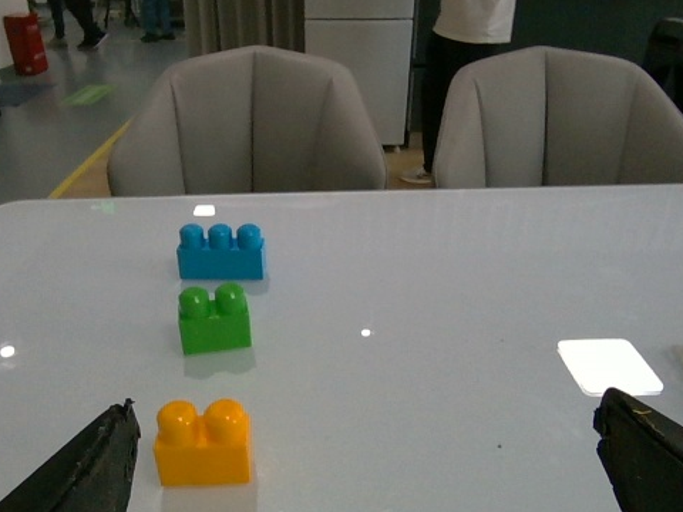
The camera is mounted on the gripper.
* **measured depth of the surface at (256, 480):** 39.6 centimeters
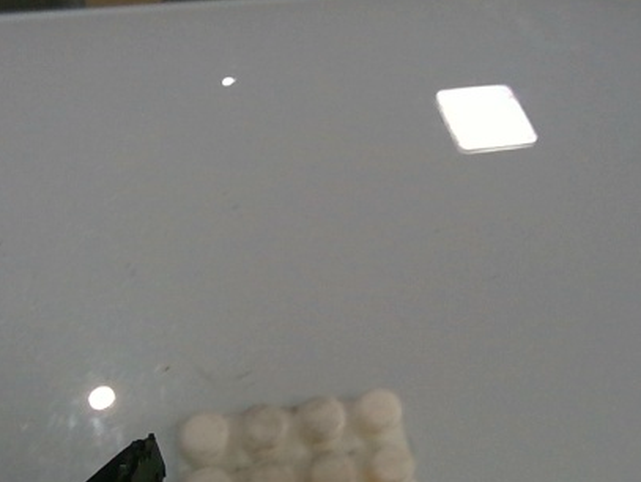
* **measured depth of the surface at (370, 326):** 41.1 centimeters
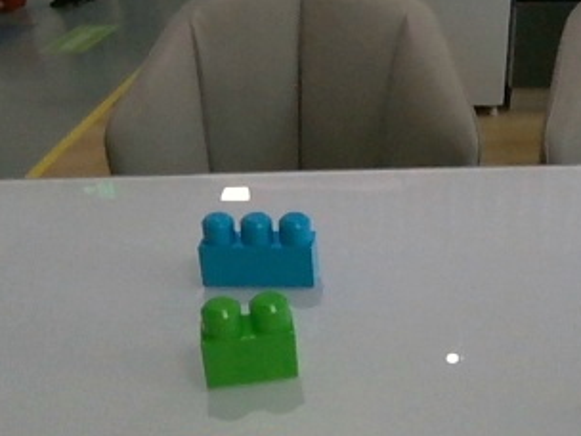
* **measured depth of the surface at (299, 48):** 104.1 centimeters
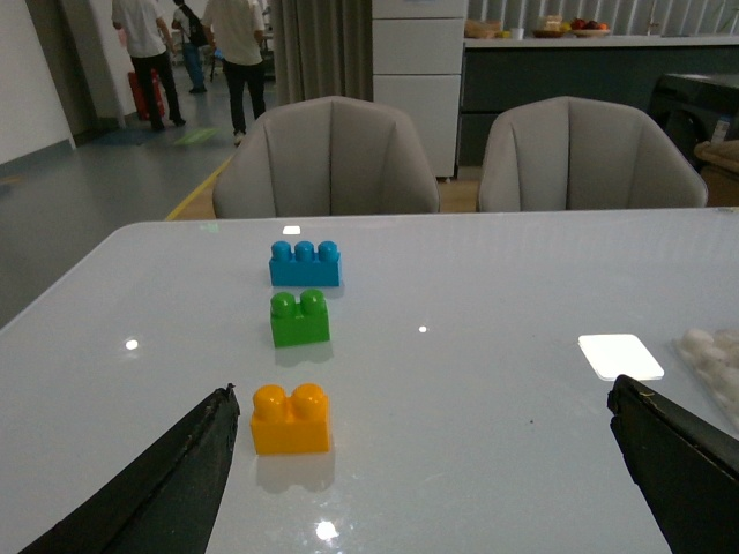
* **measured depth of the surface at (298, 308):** 51.7 centimeters
